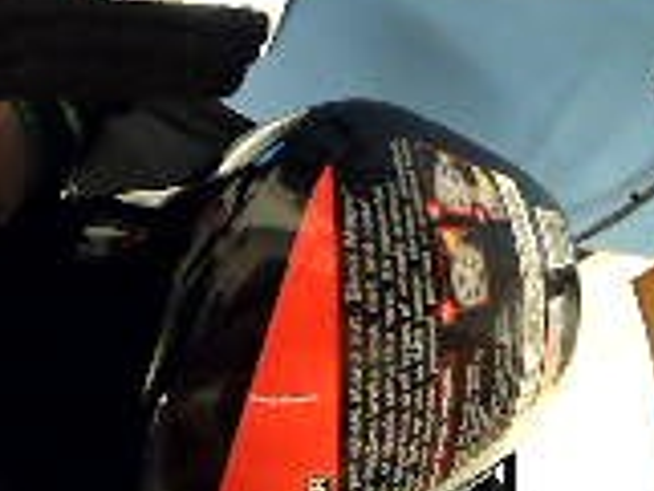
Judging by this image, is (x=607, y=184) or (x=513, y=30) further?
(x=607, y=184)

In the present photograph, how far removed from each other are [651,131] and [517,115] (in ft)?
0.390

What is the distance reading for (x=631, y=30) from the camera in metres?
0.105

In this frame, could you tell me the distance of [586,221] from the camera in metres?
0.235

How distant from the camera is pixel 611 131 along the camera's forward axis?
16.5 cm

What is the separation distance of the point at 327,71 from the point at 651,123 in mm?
268

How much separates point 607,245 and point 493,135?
8.06 inches

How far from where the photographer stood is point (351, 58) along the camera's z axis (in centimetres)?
20.6

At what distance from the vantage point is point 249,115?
28.6cm

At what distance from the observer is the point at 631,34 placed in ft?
0.350

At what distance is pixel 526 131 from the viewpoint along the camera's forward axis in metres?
0.195

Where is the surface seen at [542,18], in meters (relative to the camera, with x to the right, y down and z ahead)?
(0.132, -0.135, 0.129)

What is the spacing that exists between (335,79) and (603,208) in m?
0.272

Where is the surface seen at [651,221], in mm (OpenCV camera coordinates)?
(327, 3, 218)

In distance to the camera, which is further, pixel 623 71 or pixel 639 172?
pixel 639 172

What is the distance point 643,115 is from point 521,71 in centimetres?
11.0

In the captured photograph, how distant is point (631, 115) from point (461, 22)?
0.502ft

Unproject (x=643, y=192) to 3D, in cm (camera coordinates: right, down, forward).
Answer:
(27.8, -2.5, 18.9)

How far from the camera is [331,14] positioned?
0.603ft

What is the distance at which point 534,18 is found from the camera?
13.1 cm
